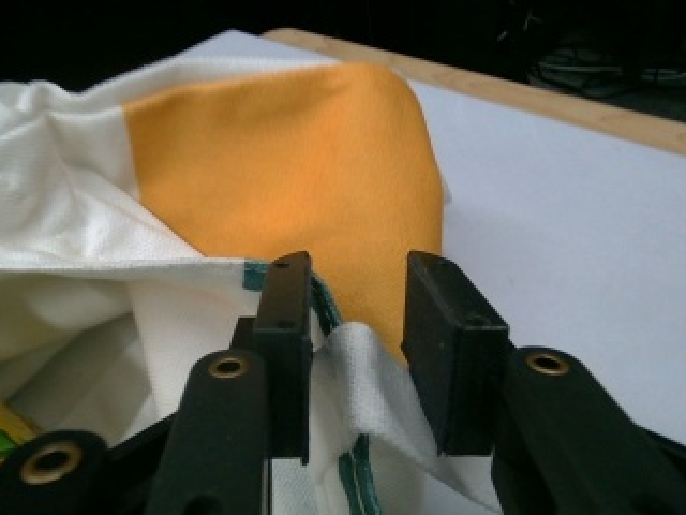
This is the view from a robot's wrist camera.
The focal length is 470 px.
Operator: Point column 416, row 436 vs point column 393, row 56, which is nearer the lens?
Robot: Point column 416, row 436 is in front.
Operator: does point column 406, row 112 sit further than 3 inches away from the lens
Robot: Yes
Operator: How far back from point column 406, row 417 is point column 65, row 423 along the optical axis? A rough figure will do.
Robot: Just about 3 inches.
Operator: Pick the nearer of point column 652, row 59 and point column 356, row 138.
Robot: point column 356, row 138
